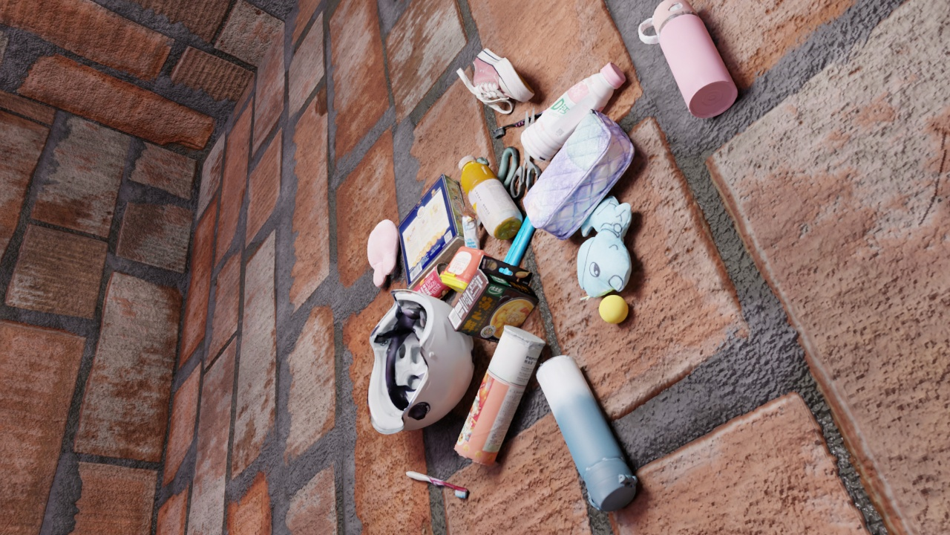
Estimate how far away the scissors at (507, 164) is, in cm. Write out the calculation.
Edge pixels: (517, 152), (486, 230)
Physical size across the line of sight ~ 16.0 cm
Size in pixels = sqrt((517 - 486)**2 + (230 - 152)**2) = 84 px
Focal length ~ 680 px
Distance = focal length * physical size / size in pixels = 680 * 16.0 / 84 = 129.5 cm
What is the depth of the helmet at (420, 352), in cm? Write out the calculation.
Edge pixels: (405, 288), (405, 431)
Physical size across the line of sight ~ 25.2 cm
Size in pixels = 431 - 288 = 143 px
Distance = focal length * physical size / size in pixels = 680 * 25.2 / 143 = 119.8 cm
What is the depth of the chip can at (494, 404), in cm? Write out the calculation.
Edge pixels: (526, 330), (472, 461)
Physical size across the line of sight ~ 22.4 cm
Size in pixels = sqrt((526 - 472)**2 + (461 - 330)**2) = 142 px
Distance = focal length * physical size / size in pixels = 680 * 22.4 / 142 = 107.3 cm
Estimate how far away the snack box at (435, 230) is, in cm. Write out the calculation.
Edge pixels: (443, 174), (408, 287)
Physical size across the line of sight ~ 24.6 cm
Size in pixels = sqrt((443 - 408)**2 + (287 - 174)**2) = 118 px
Distance = focal length * physical size / size in pixels = 680 * 24.6 / 118 = 141.8 cm
